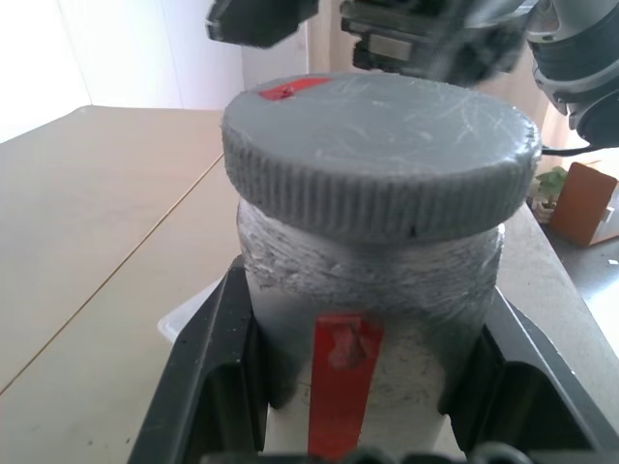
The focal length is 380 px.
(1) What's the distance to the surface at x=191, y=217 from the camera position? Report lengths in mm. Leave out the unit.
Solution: 403
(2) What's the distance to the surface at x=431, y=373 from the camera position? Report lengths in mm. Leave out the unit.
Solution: 62
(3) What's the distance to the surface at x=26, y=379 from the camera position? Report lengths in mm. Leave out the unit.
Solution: 239
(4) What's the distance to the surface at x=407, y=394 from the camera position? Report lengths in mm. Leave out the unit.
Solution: 63
